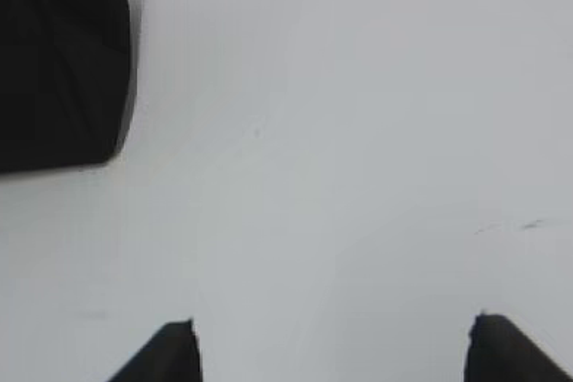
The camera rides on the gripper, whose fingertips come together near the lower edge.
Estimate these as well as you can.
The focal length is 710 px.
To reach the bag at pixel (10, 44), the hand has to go left.
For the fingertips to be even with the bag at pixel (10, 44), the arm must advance 26.0 cm.
